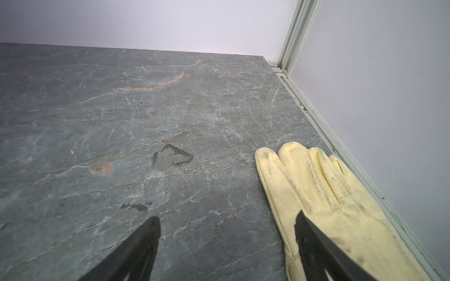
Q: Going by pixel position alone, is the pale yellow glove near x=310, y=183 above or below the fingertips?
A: above
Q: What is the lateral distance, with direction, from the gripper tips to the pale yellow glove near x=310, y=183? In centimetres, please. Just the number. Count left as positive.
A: -10.0
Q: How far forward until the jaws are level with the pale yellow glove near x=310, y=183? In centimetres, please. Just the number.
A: 8.1
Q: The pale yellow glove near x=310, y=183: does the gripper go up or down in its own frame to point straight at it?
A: down
